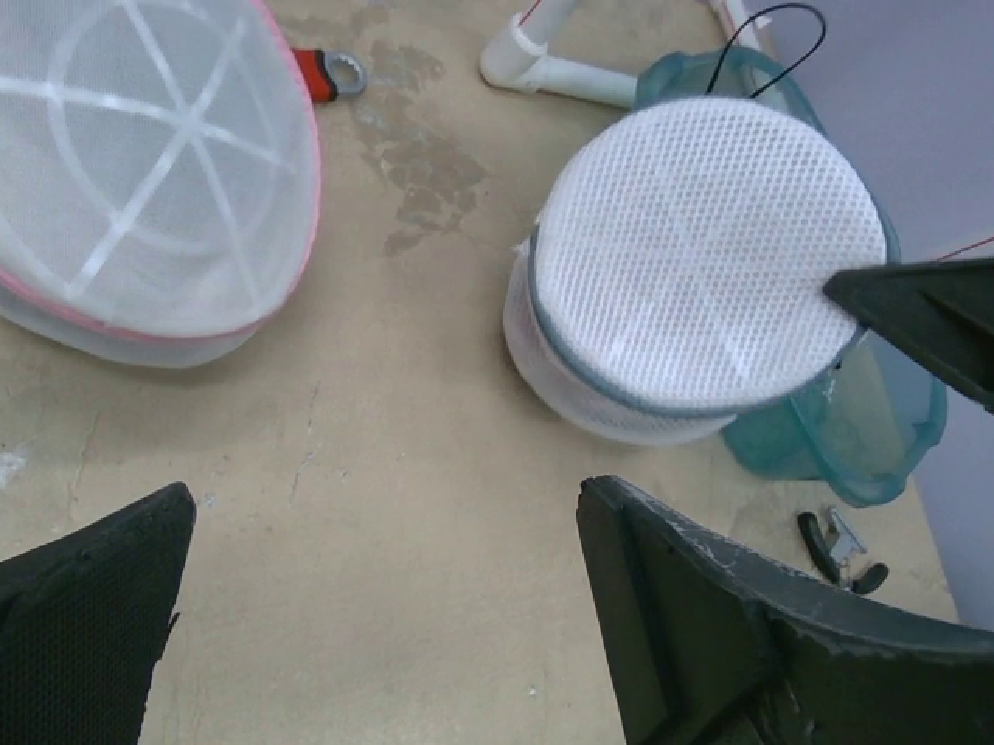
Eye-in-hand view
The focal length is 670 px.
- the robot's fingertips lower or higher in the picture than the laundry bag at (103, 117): lower
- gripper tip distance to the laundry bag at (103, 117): 6.3 inches
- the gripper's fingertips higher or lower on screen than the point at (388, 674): higher
